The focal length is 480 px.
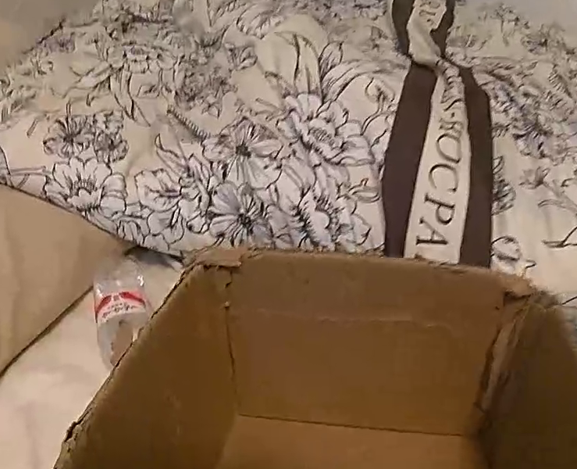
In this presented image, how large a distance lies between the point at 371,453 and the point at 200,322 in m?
0.159

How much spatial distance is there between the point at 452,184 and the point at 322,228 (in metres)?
0.144

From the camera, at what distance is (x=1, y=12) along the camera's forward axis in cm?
103.7

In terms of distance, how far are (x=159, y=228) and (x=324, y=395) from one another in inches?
12.20

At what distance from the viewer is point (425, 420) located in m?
0.328

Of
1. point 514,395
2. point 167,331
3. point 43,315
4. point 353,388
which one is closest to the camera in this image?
point 167,331

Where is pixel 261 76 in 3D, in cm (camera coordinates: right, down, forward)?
(-3.4, -20.2, 58.8)

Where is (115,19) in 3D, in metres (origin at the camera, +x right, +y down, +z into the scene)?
(-0.308, -0.417, 0.791)

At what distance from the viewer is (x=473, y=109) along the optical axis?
542mm

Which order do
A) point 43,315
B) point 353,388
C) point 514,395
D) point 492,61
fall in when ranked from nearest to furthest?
point 514,395, point 353,388, point 43,315, point 492,61

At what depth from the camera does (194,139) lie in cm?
55.8

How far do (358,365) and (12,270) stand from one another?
385mm

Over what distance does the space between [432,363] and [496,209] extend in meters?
0.235

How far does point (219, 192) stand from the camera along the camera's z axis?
53.6 centimetres

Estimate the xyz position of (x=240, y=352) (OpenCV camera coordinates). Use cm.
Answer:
(-3.4, 8.3, 33.0)

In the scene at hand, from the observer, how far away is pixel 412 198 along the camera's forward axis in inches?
19.08

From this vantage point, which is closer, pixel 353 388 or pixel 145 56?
pixel 353 388

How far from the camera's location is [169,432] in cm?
24.0

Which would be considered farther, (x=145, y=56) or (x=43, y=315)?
(x=145, y=56)

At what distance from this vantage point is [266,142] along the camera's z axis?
53.5 centimetres

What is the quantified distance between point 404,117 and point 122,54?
17.55 inches

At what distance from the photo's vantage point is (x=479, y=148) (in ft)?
1.663

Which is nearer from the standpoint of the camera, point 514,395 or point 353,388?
point 514,395
